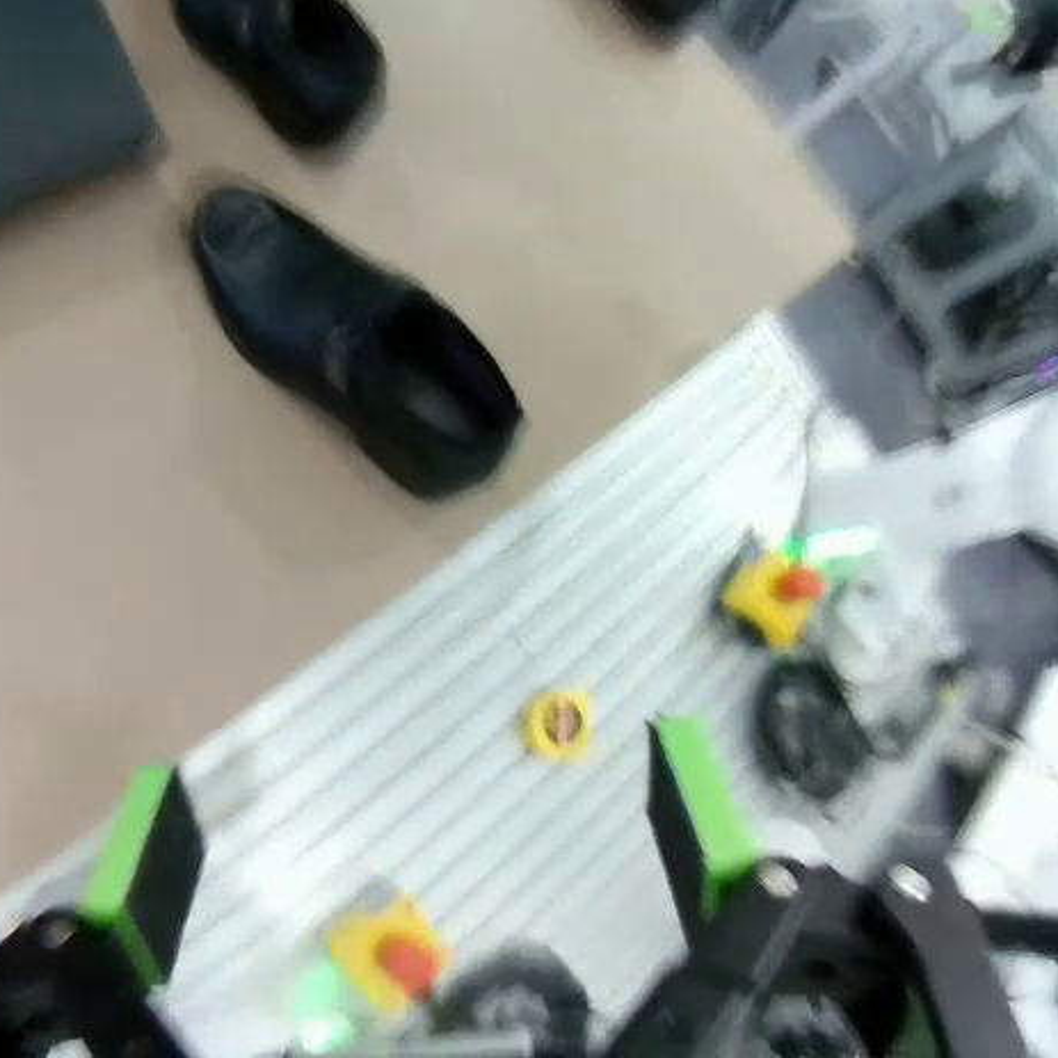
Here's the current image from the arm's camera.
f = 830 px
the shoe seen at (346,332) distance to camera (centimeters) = 48
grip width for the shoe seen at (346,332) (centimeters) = 10
